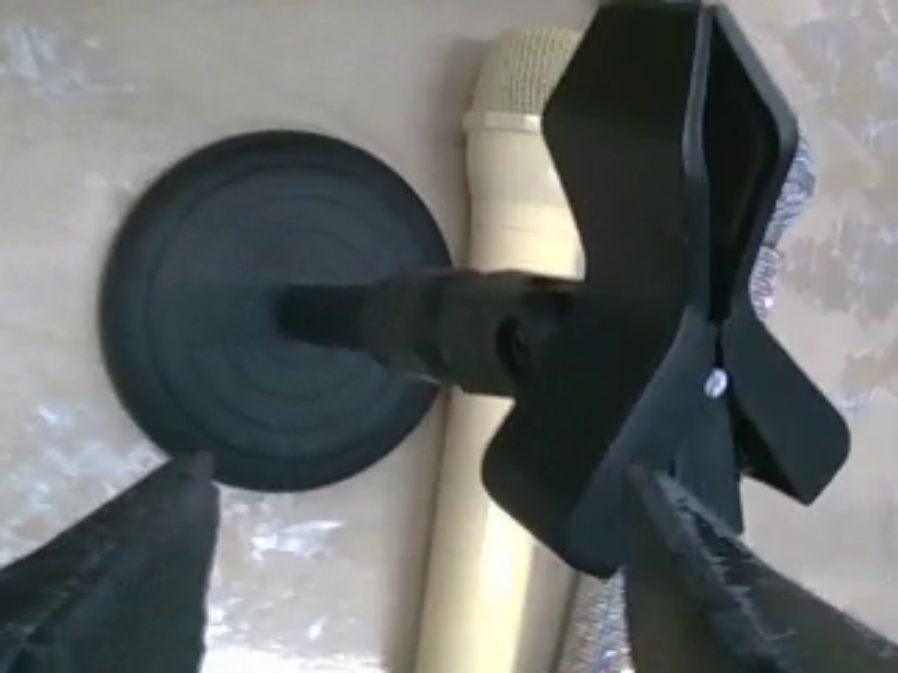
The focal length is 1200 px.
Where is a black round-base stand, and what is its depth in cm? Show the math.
Location: (281, 211)
Edge pixels: (254, 489), (291, 134)
Apparent size = sqrt((291 - 254)**2 + (489 - 134)**2) = 357 px
Physical size ~ 10.7 cm
Depth = focal length * physical size / apparent size = 1200 * 10.7 / 357 = 36.0 cm
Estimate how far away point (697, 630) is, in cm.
10.0
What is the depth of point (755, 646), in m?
0.088
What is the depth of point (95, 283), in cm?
34.5
